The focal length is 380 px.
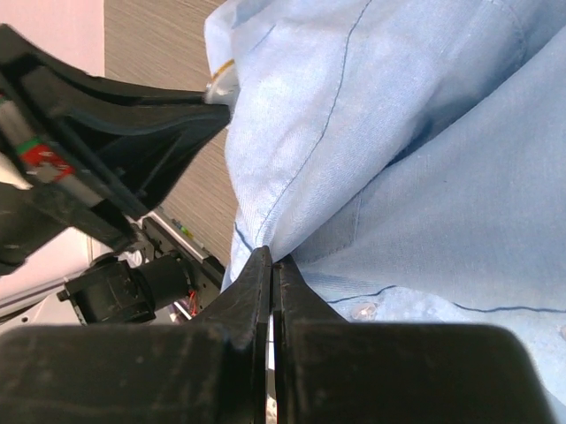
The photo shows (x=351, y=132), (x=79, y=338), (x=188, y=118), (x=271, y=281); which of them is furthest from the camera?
(x=188, y=118)

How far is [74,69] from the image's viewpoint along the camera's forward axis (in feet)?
0.553

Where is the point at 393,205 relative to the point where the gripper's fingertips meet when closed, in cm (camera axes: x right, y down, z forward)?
(4.9, -2.0, 0.8)

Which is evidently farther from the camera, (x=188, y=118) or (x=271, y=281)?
(x=188, y=118)

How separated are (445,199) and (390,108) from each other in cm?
4.4

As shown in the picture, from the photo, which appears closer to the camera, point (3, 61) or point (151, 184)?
point (3, 61)

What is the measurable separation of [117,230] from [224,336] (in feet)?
0.560

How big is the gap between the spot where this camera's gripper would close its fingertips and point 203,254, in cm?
34.9

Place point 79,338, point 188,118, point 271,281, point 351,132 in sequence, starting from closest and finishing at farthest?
point 79,338 → point 271,281 → point 351,132 → point 188,118

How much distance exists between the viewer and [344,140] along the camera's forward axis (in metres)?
0.138

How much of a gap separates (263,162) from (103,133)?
0.070 metres

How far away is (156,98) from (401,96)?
0.416ft

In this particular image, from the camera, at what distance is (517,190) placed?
0.144m

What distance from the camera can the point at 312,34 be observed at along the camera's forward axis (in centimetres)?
15.6

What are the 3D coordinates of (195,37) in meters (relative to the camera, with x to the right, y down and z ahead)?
(-0.088, -0.176, 0.383)

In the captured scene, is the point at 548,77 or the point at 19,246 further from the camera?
the point at 19,246

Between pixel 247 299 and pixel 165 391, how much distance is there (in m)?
0.061

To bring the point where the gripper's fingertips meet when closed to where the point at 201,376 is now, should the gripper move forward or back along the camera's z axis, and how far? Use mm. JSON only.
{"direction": "back", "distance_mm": 118}

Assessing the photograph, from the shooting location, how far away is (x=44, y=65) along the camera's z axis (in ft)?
0.480

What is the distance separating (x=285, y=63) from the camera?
0.513ft

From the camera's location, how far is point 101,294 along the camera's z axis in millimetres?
409

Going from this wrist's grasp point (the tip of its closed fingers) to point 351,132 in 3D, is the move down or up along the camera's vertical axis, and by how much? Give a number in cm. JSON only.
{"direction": "up", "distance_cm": 4.6}

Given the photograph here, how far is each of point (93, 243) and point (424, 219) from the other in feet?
2.308

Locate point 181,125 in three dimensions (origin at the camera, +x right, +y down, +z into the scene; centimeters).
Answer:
(-5.5, -4.7, 20.6)

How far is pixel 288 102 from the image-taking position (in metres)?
0.152

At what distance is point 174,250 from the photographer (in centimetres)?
51.3

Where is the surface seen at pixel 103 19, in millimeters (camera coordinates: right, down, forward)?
(-237, -253, 499)
